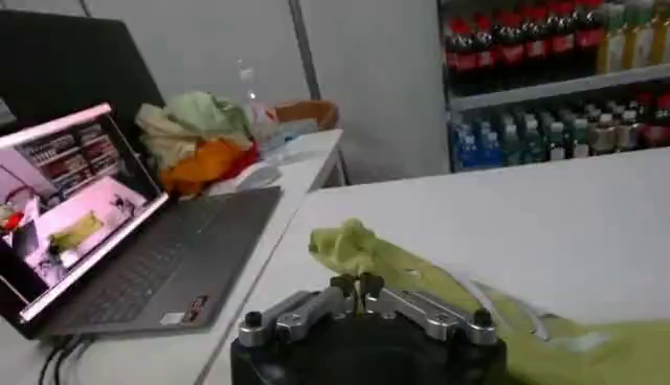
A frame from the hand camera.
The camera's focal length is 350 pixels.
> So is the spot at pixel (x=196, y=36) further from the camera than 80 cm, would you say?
yes
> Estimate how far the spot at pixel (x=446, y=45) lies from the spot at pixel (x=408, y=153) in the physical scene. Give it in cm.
Straight line: 86.3 cm.
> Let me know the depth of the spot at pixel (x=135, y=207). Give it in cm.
The depth is 65.3 cm.
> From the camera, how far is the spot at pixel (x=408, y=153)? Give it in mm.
1954 mm, roughly.
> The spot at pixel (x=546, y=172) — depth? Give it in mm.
I'd estimate 534 mm.
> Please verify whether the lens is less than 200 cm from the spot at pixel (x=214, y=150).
yes
